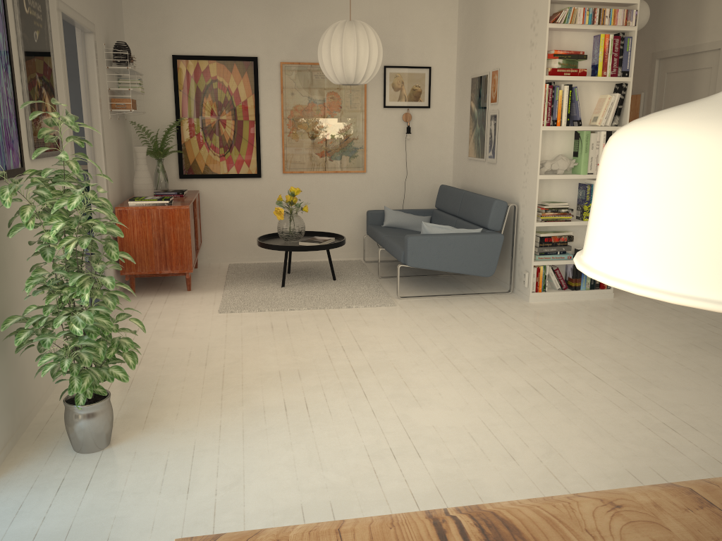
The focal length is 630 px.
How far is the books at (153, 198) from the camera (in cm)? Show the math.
Edge pixels: (128, 199), (173, 199)
Actual span ~ 35.3 cm
Span in the image = 173 - 128 = 45 px
Distance = focal length * actual span / span in the image = 630 * 35.3 / 45 = 494.2 cm
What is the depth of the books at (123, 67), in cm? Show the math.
Edge pixels: (110, 67), (136, 67)
Actual span ~ 21.0 cm
Span in the image = 136 - 110 = 26 px
Distance = focal length * actual span / span in the image = 630 * 21.0 / 26 = 508.8 cm
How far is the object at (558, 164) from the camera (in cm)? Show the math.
Edge pixels: (540, 163), (577, 163)
Actual span ~ 27.9 cm
Span in the image = 577 - 540 = 37 px
Distance = focal length * actual span / span in the image = 630 * 27.9 / 37 = 475.1 cm
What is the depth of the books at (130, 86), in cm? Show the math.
Edge pixels: (118, 85), (143, 86)
Actual span ~ 21.4 cm
Span in the image = sqrt((143 - 118)**2 + (86 - 85)**2) = 25 px
Distance = focal length * actual span / span in the image = 630 * 21.4 / 25 = 539.3 cm
